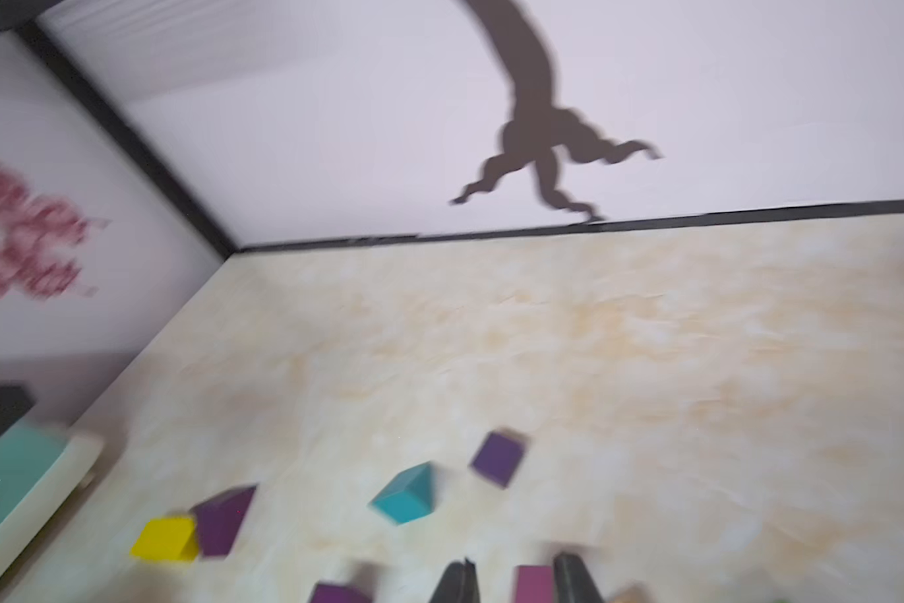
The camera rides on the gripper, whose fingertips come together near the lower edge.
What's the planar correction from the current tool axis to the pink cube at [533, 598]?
right by 1.0 cm and down by 14.4 cm
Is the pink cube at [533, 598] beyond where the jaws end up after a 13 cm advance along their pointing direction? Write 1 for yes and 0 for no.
0
